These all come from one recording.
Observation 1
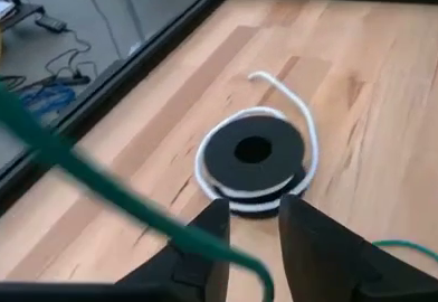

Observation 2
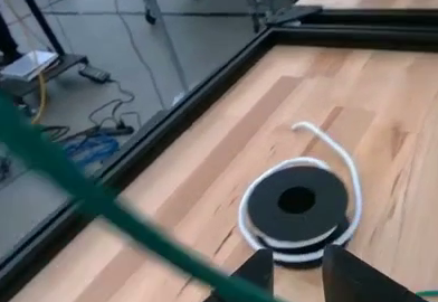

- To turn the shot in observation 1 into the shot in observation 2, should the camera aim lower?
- No
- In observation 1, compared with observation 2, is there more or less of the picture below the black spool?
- More
